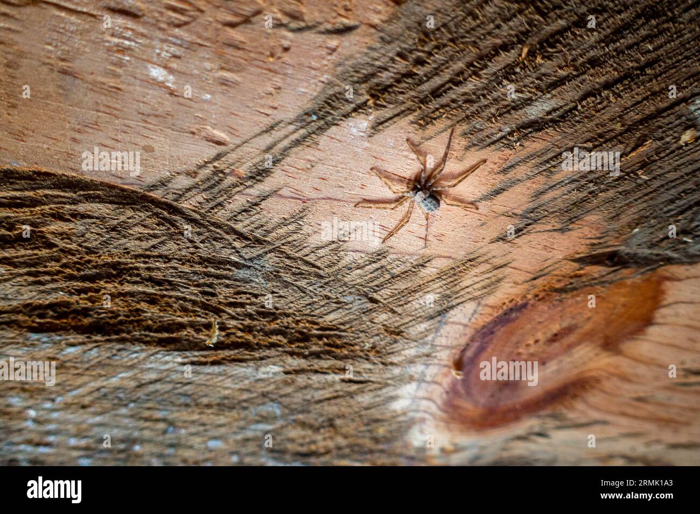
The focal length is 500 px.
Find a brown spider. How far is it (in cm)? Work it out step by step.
Position in the image: (422, 190)
Endpoints: (356, 206), (485, 162)
Apparent span = sqrt((485 - 356)**2 + (206 - 162)**2) = 136 px
Real span ~ 2.5 cm
Distance from the camera = focal length * real span / apparent span = 500 * 2.5 / 136 = 9.2 cm
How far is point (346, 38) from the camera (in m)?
0.077
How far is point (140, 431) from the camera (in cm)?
12.6
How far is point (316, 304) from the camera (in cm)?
11.4
